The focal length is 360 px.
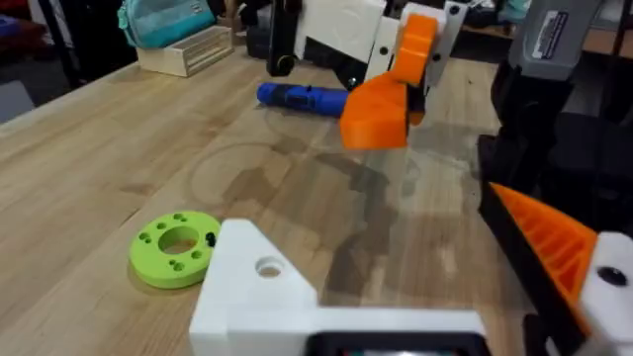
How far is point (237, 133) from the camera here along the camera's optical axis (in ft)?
1.831

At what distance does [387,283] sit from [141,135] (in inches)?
16.36

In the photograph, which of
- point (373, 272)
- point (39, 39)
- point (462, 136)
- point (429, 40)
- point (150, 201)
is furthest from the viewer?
point (39, 39)

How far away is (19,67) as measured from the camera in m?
2.718

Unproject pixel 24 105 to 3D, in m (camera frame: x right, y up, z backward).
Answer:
(-1.029, 0.271, -1.279)

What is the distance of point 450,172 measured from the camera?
1.651 ft

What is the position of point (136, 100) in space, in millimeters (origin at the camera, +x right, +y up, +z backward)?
(-310, 142, -632)

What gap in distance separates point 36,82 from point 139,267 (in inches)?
115.71

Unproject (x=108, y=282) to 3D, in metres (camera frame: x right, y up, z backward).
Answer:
(-0.190, -0.093, -0.333)

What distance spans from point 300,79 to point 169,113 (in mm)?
272

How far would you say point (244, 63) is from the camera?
794 millimetres

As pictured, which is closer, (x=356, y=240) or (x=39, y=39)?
(x=356, y=240)

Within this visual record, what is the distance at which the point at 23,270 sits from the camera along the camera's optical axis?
33.9 centimetres

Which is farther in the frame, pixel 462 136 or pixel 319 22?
pixel 462 136

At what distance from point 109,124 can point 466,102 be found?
0.630 meters

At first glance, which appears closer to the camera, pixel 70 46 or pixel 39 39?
pixel 70 46

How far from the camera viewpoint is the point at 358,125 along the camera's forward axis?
0.200 meters

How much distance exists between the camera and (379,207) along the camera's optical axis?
437mm

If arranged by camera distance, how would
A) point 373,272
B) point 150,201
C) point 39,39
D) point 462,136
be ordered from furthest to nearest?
point 39,39 > point 462,136 > point 150,201 > point 373,272

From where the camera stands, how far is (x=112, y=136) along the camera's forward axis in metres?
0.534

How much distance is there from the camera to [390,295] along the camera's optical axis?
33.8 centimetres

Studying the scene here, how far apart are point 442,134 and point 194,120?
40.4 centimetres

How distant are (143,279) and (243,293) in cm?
27.5
